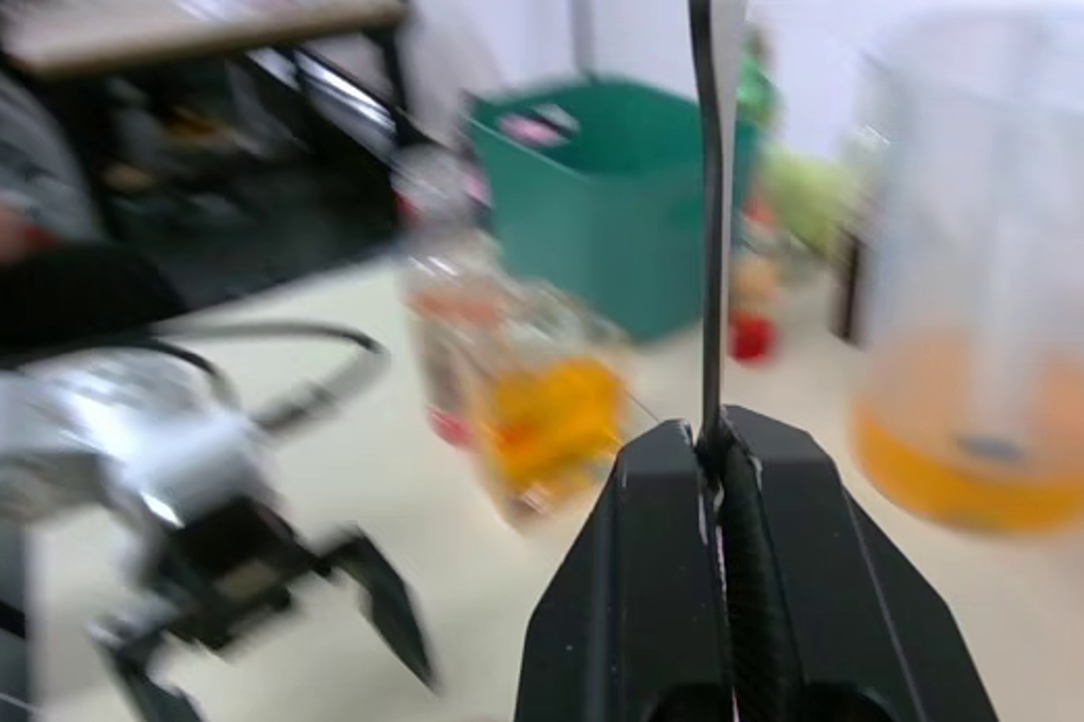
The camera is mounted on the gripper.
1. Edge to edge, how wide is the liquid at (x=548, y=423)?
8.9 centimeters
